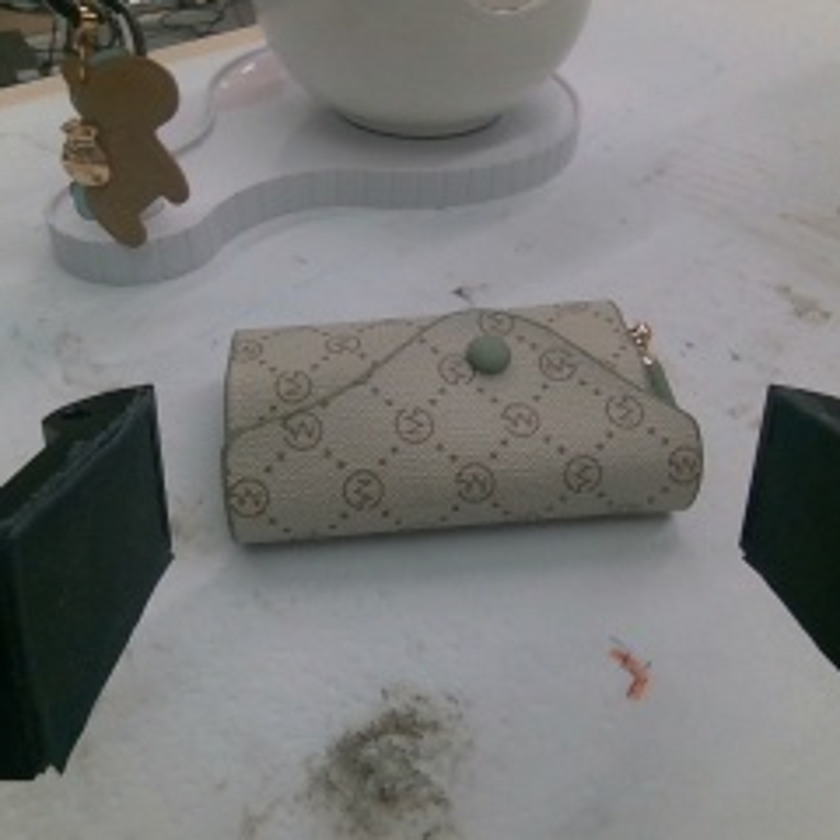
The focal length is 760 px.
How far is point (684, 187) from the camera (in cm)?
32.3
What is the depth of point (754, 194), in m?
0.321
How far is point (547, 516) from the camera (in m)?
0.172
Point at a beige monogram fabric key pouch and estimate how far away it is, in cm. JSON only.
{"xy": [453, 421], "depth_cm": 16.6}
